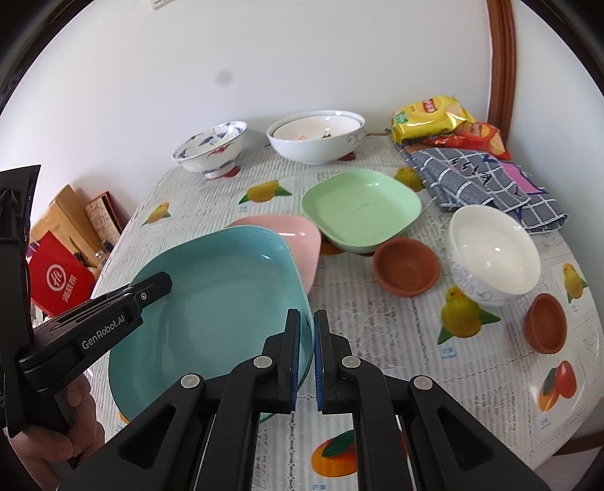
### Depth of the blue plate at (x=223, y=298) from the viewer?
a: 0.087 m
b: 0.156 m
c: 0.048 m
b: 0.156 m

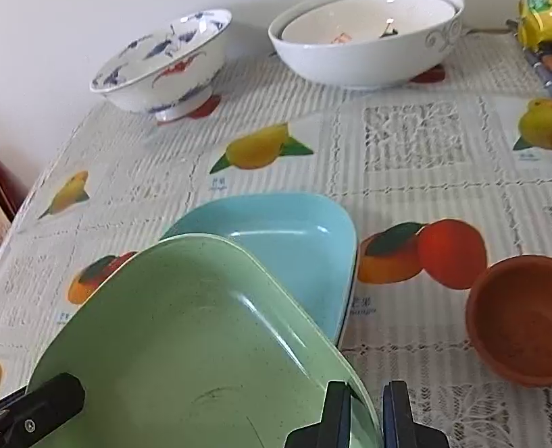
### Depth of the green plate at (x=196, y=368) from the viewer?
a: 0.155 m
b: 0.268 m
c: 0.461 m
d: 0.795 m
a: 0.155 m

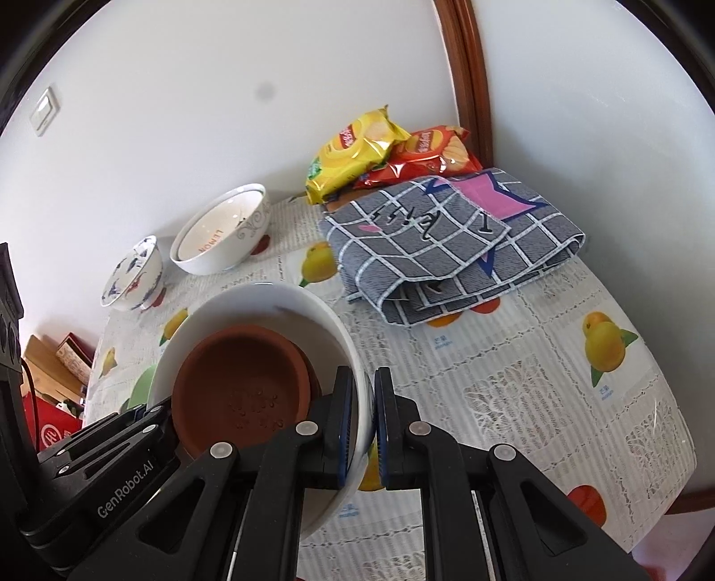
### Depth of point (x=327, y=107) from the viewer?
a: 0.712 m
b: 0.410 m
b: 0.410 m

